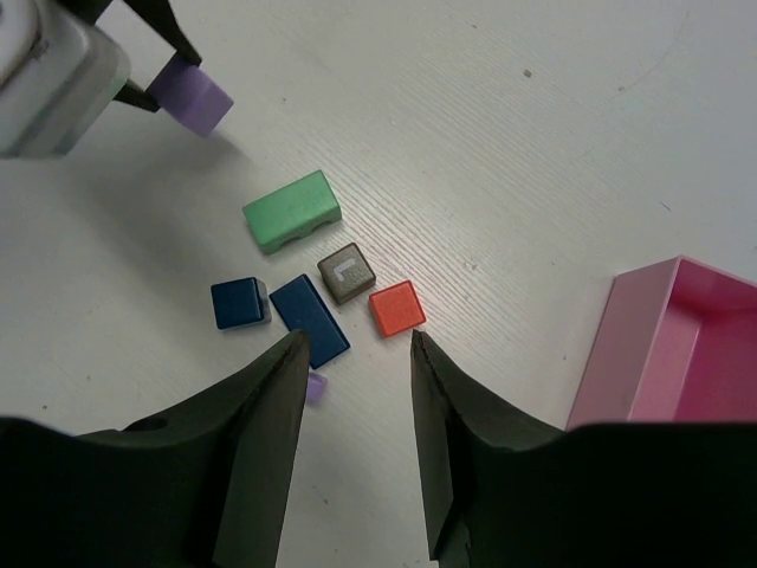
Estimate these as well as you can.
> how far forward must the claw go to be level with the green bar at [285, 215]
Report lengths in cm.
~15.0 cm
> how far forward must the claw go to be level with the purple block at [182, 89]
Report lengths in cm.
~16.8 cm
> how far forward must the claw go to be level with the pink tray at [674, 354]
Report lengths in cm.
~9.3 cm
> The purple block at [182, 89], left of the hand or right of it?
left
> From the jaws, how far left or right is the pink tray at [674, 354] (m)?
right 0.218 m
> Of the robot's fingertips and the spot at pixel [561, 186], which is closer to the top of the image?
the spot at pixel [561, 186]
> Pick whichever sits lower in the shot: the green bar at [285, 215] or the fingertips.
the fingertips
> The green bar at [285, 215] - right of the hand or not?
no
